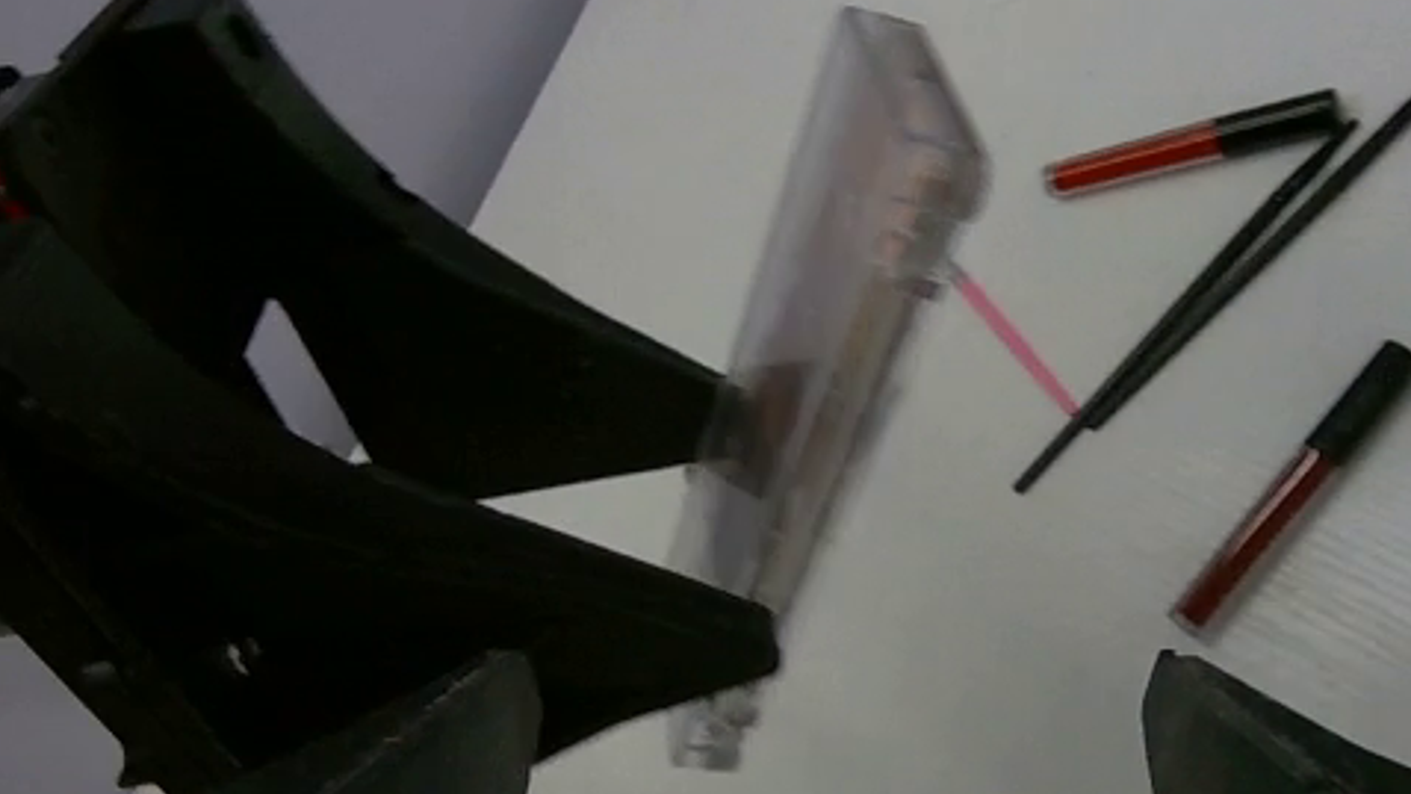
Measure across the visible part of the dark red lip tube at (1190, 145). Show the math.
Actual size ≈ 10.1 cm
Edge pixels: (1045, 182), (1337, 109)
Apparent size = √((1337 - 1045)² + (182 - 109)²) = 301 px
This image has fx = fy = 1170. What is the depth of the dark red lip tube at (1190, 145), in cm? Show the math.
Distance = focal length · actual size / apparent size = 1170 · 10.1 / 301 = 39.3 cm
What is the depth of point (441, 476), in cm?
22.6
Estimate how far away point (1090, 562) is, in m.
0.38
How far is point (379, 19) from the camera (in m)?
0.65
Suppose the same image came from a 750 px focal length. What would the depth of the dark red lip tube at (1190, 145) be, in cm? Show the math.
Distance = focal length · actual size / apparent size = 750 · 10.1 / 301 = 25.2 cm
